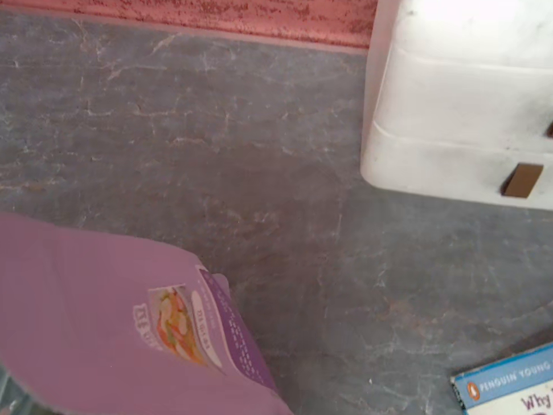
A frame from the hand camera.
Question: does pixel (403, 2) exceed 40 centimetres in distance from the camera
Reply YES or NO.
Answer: NO

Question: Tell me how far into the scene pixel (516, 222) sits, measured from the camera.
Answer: 37.6 centimetres

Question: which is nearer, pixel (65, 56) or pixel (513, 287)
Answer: pixel (513, 287)

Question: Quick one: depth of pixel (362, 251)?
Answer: 36.8 centimetres

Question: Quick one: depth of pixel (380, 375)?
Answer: 31.4 centimetres

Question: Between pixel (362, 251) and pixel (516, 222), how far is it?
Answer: 15.4 centimetres

